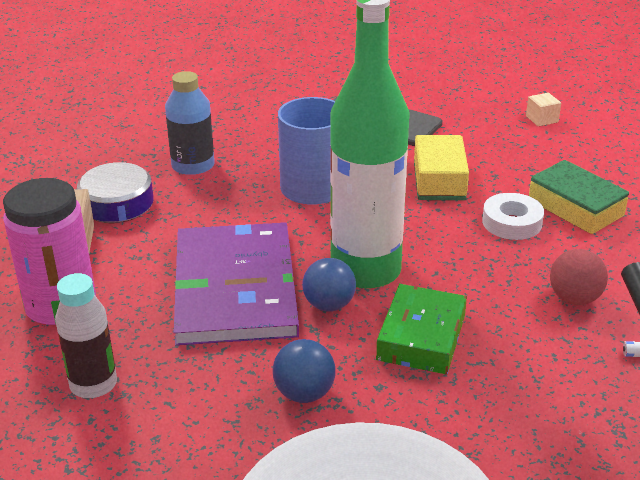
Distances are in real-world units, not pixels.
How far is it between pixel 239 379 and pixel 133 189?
0.309 metres

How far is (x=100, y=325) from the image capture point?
866 mm

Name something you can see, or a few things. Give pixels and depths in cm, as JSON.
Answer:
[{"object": "book", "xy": [234, 284], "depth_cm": 101.1}, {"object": "mug", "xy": [305, 149], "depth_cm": 111.8}]

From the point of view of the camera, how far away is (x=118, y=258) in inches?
42.36

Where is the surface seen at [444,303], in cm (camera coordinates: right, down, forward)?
(12.2, 6.2, 96.7)

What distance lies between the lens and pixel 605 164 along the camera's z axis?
1231 millimetres

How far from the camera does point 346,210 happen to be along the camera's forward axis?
98.3 cm

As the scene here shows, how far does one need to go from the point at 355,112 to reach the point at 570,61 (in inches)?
26.07

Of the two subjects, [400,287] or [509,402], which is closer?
[509,402]

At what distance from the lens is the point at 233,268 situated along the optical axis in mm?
1033

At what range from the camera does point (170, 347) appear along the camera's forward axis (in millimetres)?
957

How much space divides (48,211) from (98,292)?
14.5 cm

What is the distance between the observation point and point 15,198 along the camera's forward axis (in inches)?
36.50

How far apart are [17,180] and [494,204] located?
1.888ft

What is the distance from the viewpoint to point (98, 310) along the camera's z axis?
864mm

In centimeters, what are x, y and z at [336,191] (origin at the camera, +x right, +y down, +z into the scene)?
(1.6, -4.8, 98.2)

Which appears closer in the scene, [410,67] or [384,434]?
[384,434]
